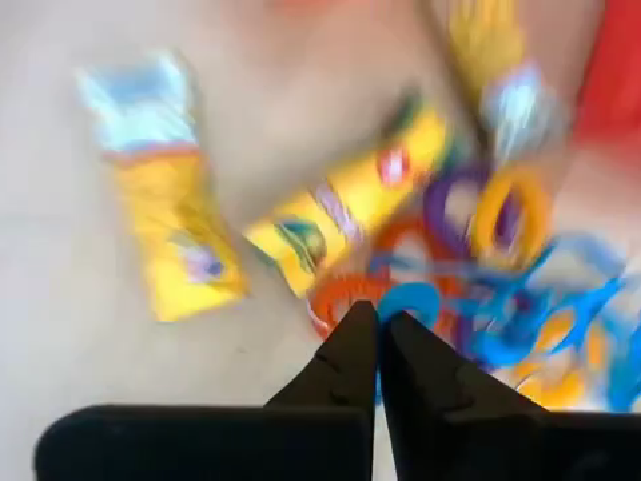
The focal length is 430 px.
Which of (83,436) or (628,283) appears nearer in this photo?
(83,436)

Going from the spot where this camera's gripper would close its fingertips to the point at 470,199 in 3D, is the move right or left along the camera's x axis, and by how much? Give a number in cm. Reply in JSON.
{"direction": "right", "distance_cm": 6.7}

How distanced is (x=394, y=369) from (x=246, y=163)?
0.15 meters

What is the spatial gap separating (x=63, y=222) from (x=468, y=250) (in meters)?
0.19

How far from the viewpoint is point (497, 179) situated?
0.23 meters

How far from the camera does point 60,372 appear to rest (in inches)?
7.16

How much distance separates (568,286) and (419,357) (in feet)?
0.76

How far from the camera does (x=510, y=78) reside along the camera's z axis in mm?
219

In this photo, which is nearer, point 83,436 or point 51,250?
point 83,436

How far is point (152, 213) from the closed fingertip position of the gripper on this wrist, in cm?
10.7

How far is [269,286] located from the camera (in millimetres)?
209

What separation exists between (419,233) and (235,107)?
109mm

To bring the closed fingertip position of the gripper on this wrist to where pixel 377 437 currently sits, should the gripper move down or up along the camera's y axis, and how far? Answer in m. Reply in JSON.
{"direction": "down", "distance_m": 0.083}

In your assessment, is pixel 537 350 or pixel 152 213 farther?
pixel 537 350

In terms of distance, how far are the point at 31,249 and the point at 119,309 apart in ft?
0.14

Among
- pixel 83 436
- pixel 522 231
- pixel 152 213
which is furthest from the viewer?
pixel 522 231

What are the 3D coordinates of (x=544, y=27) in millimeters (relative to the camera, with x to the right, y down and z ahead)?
(134, -127, 255)

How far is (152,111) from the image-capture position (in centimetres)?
18.0

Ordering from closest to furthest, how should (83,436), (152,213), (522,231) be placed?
(83,436), (152,213), (522,231)

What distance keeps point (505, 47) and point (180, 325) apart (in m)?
0.21

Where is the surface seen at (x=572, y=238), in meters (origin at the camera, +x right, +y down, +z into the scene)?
(0.159, -0.001, 0.268)

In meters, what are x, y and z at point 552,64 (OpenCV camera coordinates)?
(0.138, -0.105, 0.255)

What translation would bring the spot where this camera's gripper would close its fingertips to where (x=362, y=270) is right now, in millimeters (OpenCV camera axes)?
(8, -6, 105)

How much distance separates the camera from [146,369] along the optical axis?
0.19 meters

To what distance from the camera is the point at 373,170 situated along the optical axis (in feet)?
0.65

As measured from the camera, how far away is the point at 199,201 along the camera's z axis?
18.6 cm

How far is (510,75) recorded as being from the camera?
0.22m
